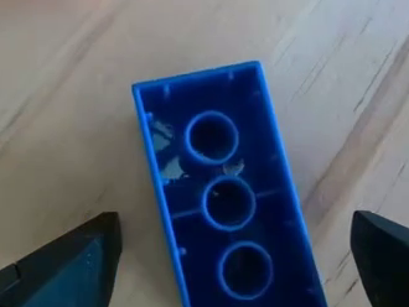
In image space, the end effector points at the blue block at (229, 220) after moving up.
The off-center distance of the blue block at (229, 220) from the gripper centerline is 4 mm to the left.
